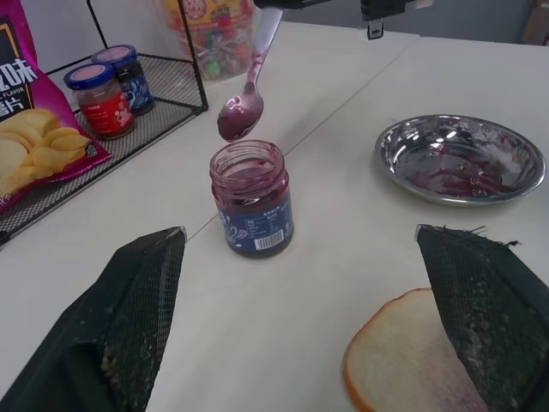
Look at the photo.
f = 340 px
Which is nearest the camera out of the spot at <180, 253> and the spot at <176, 86>? -> spot at <180, 253>
Does the camera see the spot at <485, 132> from a shorter distance than the spot at <302, 367>? -> no
how far apart the spot at <420, 127> and the spot at <23, 155>
Answer in centimeters. Number only. -> 39.0
Estimate depth: the spot at <23, 155>. Answer in centimeters. Number only. -> 31.7
From where this photo was taken, how far away is the spot at <420, 127>, in centimeters? Number only. -> 34.8
Checking: how far is the spot at <136, 182> from my camera right now, in centimeters? Number only. -> 36.5
